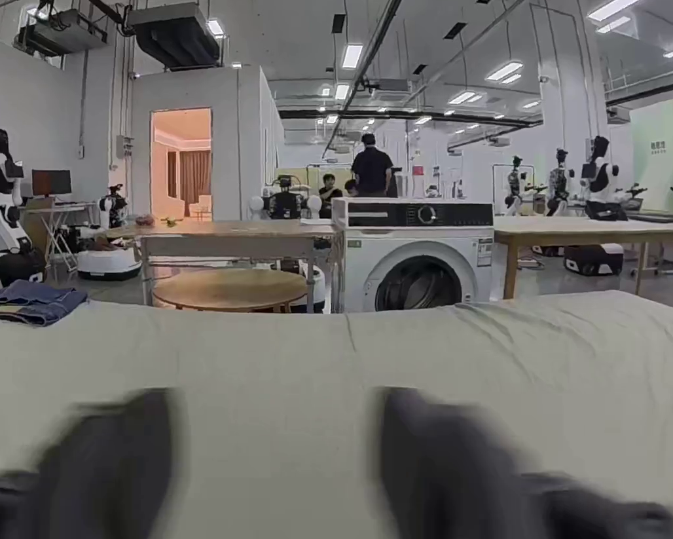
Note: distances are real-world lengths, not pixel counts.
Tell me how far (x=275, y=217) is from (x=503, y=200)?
5.589 m

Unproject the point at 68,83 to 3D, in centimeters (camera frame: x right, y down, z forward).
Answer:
(-438.6, -305.9, 453.9)

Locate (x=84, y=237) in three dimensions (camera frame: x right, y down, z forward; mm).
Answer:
(-2501, -273, 3130)

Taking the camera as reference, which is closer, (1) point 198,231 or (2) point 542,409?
(2) point 542,409

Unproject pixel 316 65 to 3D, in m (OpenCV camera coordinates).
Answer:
(-0.343, -4.854, 8.016)

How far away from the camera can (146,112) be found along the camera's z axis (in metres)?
5.553

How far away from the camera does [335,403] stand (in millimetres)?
533

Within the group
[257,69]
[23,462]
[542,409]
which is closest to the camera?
[23,462]

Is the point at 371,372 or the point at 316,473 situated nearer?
the point at 316,473

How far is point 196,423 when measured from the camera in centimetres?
44.9

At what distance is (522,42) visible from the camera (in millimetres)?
6467

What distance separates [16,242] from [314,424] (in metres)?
3.607

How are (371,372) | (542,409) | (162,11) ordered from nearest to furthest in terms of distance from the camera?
(542,409) → (371,372) → (162,11)

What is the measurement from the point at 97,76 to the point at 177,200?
2823mm

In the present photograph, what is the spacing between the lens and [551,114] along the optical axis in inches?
228.16

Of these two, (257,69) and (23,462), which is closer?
(23,462)

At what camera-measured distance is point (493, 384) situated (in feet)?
1.874

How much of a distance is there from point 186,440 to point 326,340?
402 mm

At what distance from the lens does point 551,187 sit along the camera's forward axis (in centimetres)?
503.5

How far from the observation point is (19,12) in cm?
329.9

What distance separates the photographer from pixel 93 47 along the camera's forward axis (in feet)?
14.524

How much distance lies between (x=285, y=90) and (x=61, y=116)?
511.3 cm

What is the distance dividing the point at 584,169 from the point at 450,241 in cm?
365.9
